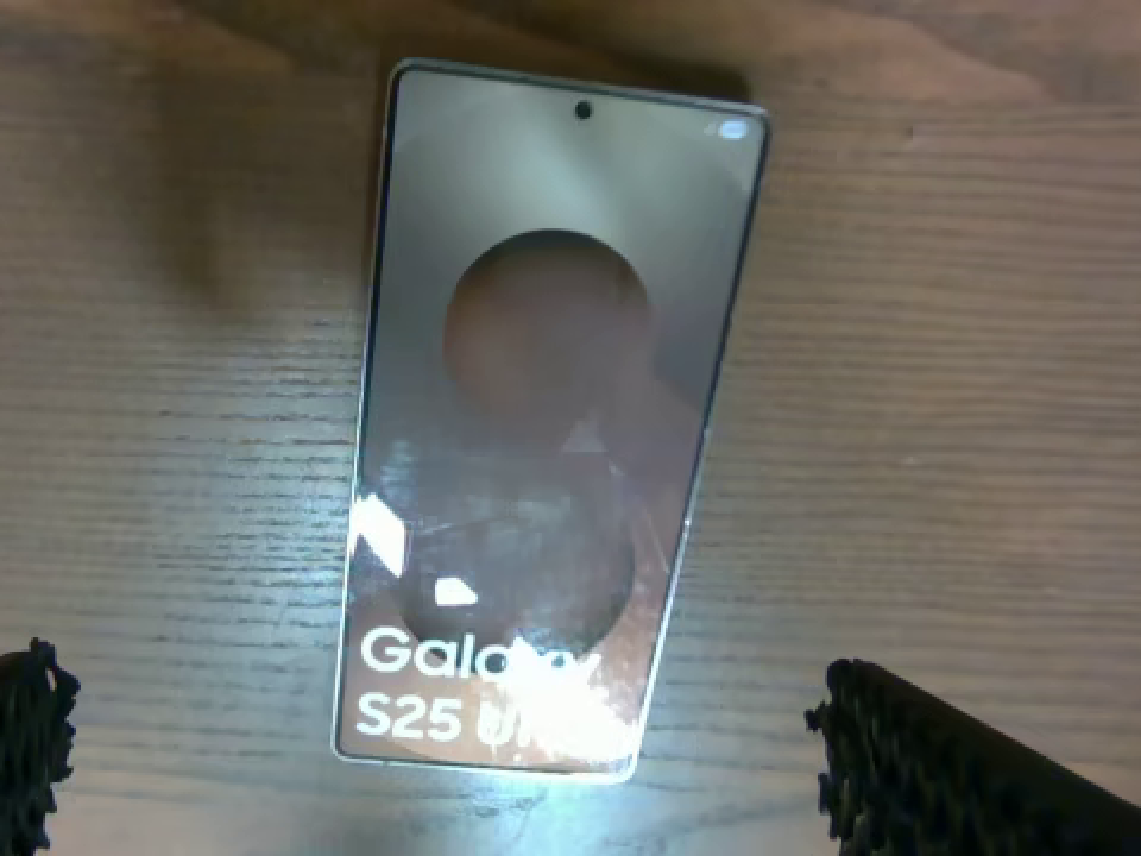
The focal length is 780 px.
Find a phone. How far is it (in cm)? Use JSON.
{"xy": [569, 189], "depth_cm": 15.6}
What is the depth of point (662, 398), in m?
0.17
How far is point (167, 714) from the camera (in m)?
0.20
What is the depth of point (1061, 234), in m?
0.17
